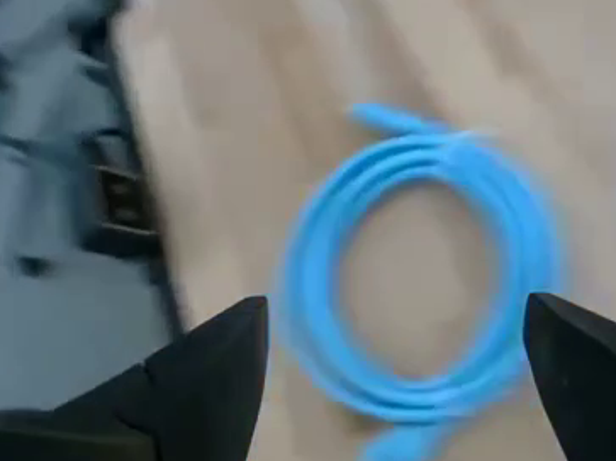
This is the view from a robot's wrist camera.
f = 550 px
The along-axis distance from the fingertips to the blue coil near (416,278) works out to 14.6 centimeters.
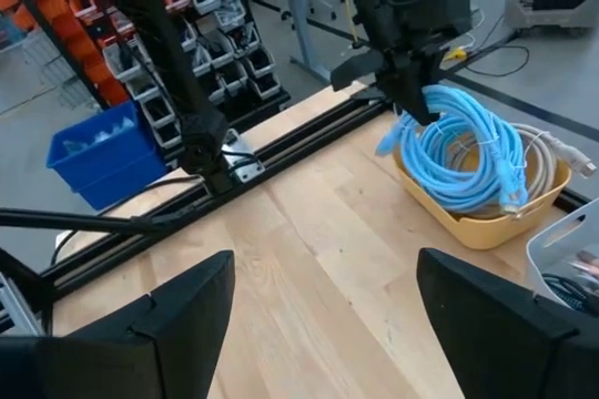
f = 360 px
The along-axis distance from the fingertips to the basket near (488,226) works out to 28.1 centimeters.
